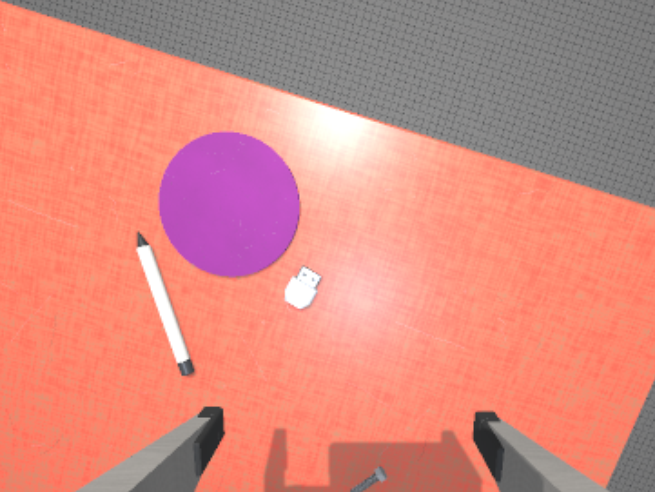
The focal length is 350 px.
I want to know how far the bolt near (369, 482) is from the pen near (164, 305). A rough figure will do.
Roughly 20 cm.
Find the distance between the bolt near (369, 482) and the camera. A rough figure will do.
Roughly 25 cm.
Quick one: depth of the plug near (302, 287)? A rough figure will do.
Roughly 25 cm.
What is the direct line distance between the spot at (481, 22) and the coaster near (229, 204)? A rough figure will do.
Roughly 115 cm.
